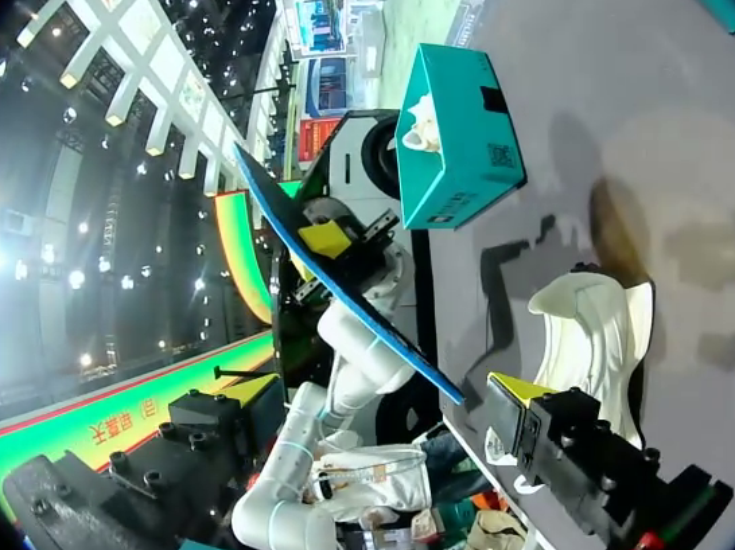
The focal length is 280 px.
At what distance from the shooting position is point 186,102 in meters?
5.076

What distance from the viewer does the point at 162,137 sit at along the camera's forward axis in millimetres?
4659

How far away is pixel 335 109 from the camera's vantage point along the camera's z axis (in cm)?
668.2

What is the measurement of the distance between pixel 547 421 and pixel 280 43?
10309 millimetres

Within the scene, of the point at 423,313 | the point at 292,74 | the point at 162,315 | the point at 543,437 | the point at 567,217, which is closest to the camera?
the point at 543,437

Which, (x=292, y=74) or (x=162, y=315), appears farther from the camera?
(x=292, y=74)

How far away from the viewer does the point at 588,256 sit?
0.864 feet

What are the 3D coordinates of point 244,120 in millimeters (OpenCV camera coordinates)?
(-3642, -4480, 6883)

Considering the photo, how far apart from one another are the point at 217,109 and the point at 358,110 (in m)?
5.935

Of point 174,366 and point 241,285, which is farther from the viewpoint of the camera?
point 241,285

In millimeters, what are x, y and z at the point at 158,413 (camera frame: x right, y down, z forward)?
(-4440, 2855, 4251)

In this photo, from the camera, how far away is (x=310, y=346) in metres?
2.790

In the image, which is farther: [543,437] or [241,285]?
[241,285]

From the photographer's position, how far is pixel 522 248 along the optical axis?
416mm

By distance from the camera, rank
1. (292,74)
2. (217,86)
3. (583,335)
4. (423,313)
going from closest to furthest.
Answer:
(583,335)
(423,313)
(217,86)
(292,74)

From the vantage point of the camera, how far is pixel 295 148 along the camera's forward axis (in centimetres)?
726.6

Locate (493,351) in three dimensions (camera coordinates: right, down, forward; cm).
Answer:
(26.2, 16.1, 54.2)

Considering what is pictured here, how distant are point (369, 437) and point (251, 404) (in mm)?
2843

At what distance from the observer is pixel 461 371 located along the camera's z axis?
2.460 feet

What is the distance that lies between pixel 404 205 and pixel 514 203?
35.4 centimetres

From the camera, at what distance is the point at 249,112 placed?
687.9cm

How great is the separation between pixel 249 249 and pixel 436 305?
6.674 m

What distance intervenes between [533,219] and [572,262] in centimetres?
10.9
